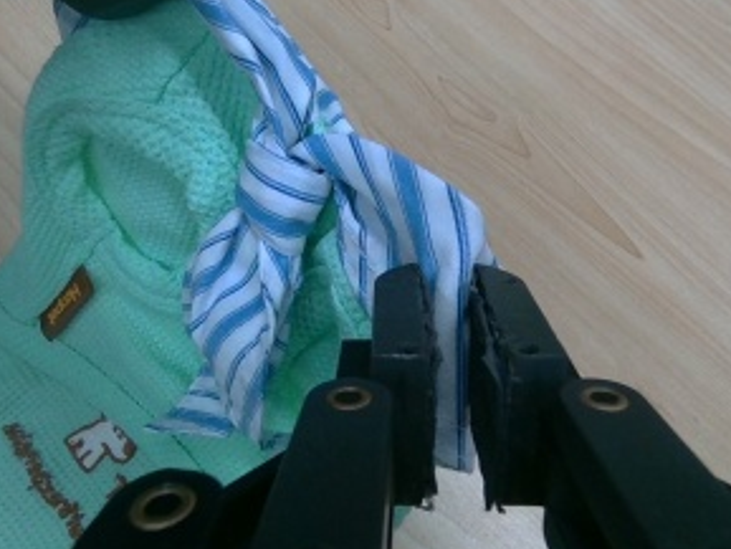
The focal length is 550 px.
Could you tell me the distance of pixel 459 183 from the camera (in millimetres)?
254

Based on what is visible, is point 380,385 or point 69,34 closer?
point 380,385

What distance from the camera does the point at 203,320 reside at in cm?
10.4

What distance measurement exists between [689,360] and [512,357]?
202mm

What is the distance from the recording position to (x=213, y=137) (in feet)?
0.399

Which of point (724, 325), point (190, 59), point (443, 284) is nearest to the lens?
point (443, 284)

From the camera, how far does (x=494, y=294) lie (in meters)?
0.088

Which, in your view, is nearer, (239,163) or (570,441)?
(570,441)

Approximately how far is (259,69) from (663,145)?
0.245 meters

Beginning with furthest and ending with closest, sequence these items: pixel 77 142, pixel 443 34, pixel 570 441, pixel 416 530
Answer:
pixel 443 34, pixel 416 530, pixel 77 142, pixel 570 441

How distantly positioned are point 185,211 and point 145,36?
1.51 inches

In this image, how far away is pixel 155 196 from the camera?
13.6 cm

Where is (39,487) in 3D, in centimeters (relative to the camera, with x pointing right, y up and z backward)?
(-11.3, -7.4, -19.6)

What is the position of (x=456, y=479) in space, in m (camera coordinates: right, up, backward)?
(0.035, -0.079, -0.209)

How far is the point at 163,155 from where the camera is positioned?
122mm

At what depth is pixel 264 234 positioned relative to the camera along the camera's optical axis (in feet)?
0.323

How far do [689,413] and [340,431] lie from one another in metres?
0.217

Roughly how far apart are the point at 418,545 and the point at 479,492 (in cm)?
3.0

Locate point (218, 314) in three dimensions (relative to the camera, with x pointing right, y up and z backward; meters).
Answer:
(-0.027, -0.007, -0.103)

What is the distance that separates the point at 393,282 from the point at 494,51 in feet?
0.769

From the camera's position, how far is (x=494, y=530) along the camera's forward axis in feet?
0.667

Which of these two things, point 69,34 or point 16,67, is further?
point 16,67

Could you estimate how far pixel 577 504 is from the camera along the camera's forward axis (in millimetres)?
66
